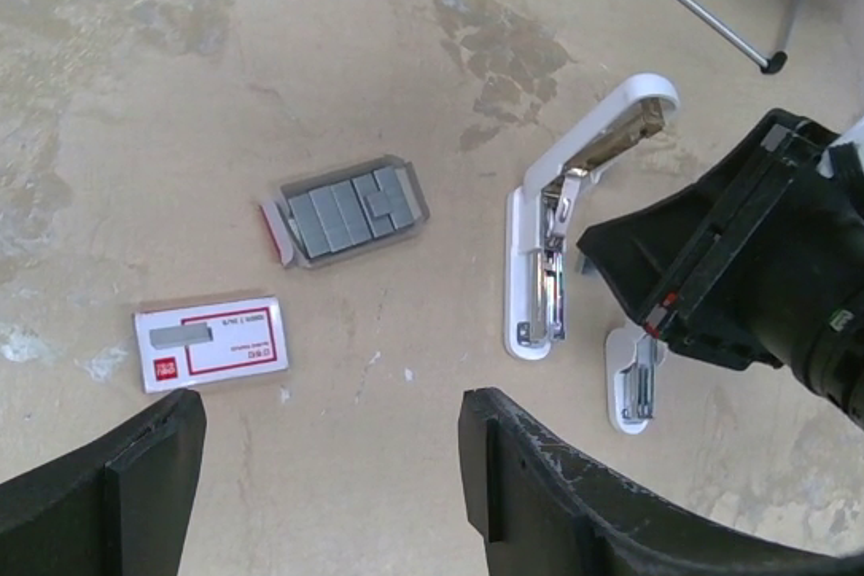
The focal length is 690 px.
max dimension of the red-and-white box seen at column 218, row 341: 0.067 m
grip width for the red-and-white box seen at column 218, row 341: 0.036 m
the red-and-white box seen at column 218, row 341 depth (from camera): 0.324 m
